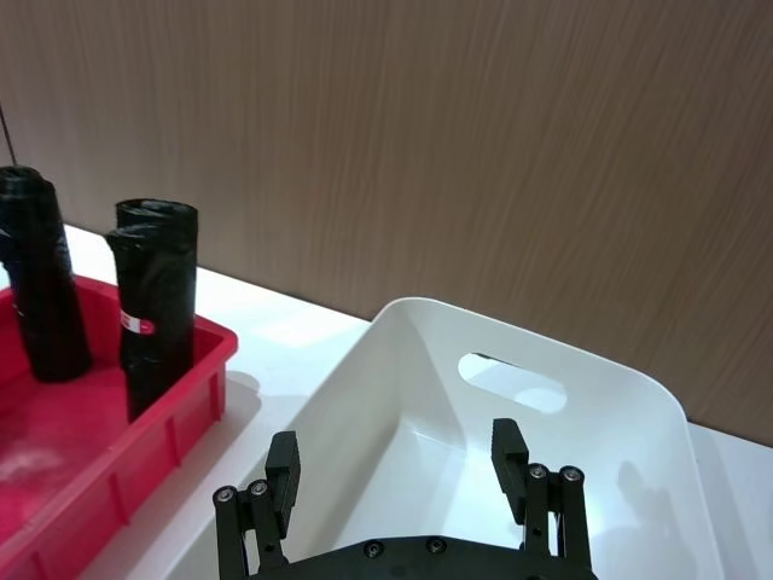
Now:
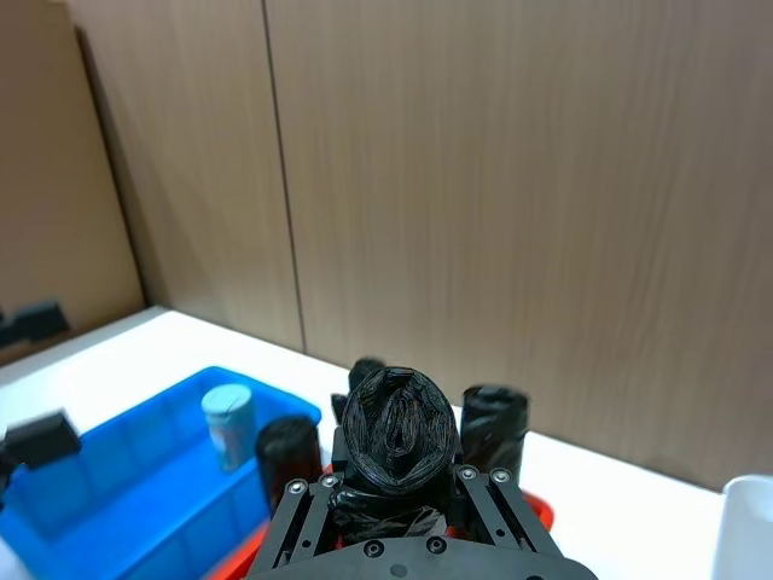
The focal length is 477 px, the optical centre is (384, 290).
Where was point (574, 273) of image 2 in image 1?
[302, 111]
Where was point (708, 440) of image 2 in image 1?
[418, 288]
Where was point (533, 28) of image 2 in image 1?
out of view
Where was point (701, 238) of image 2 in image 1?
[413, 76]
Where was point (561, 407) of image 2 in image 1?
[296, 262]
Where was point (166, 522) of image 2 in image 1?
out of view
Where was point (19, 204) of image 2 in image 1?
out of view
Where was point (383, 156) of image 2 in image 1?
out of view
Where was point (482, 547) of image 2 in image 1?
on the gripper
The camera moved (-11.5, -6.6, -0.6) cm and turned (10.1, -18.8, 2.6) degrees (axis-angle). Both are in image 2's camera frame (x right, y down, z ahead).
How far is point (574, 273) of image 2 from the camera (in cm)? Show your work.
In image 1: (302, 111)
Lens distortion: small
With the camera's turn undone = (302, 111) rotated by (-10.1, 18.8, -2.6) degrees = (455, 203)
Disparity in x = 455 - 574 = -119 px
Pixels from centre = 455 - 384 = 71 px
Depth = (focal length * move right - pixels from centre * move ahead) / disparity = (477 * (-11.5) - 71 * (-0.6)) / (-119) = (-5485.5 - (-42.6)) / (-119) = -5442.9 / (-119) = 45.7 cm
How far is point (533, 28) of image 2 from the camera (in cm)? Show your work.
In image 1: out of view, so can't triangulate
Depth by eye ~ 39.7 cm
